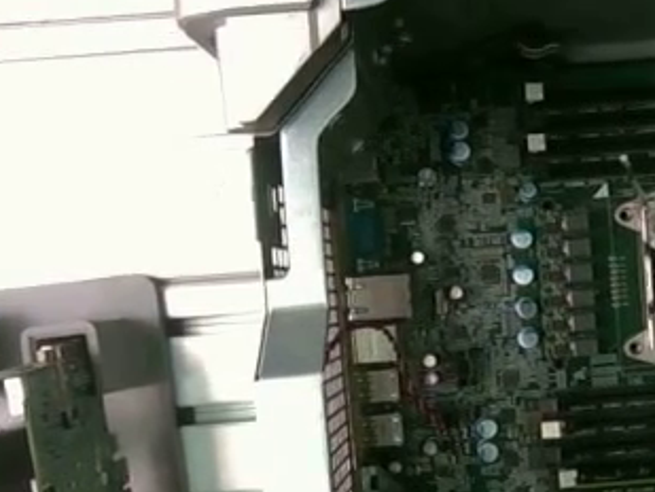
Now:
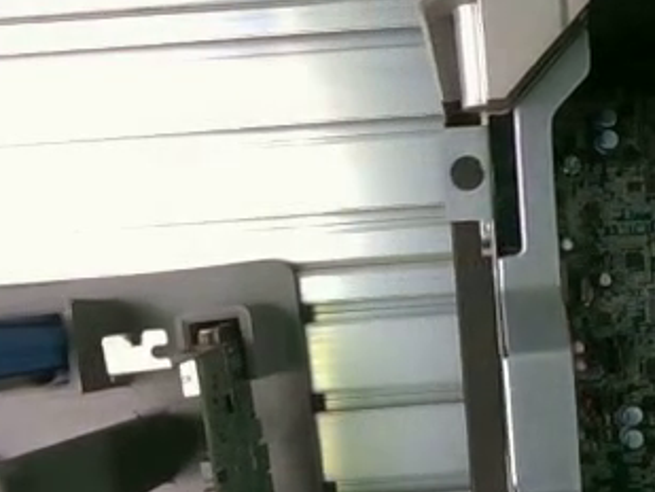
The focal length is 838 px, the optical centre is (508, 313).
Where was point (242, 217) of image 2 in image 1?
[105, 231]
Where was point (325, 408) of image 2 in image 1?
[194, 421]
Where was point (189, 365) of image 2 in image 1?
[13, 383]
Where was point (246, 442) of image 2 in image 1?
[92, 457]
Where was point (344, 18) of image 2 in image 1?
hidden
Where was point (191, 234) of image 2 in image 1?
[55, 248]
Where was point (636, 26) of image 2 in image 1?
[471, 39]
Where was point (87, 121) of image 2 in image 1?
out of view
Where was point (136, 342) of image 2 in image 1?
out of view
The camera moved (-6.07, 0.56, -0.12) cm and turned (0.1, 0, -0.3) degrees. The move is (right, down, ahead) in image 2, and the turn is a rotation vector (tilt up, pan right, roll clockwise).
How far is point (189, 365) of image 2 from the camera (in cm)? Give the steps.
Same point in image 1: (13, 383)
Lens distortion: small
Without the rotation = (13, 383) rotated by (-0.1, 0, 0.3) degrees = (13, 382)
Shift in x = 13 - 189 = -176 px
Pixels from centre = 13 - 508 = -495 px
Depth = (focal length * move right - pixels from centre * move ahead) / shift = (838 * (-6.07) - (-495) * (-0.12)) / (-176) = (-5086.66 - 59.4) / (-176) = -5146.06 / (-176) = 29.2 cm
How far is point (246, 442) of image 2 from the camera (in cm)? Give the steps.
Same point in image 1: (92, 457)
Lens distortion: small
Without the rotation = (92, 457) rotated by (-0.1, 0, 0.3) degrees = (91, 456)
Shift in x = 91 - 246 = -155 px
Pixels from centre = 91 - 508 = -417 px
Depth = (focal length * move right - pixels from centre * move ahead) / shift = (838 * (-6.07) - (-417) * (-0.12)) / (-155) = (-5086.66 - 50.04) / (-155) = -5136.7 / (-155) = 33.1 cm
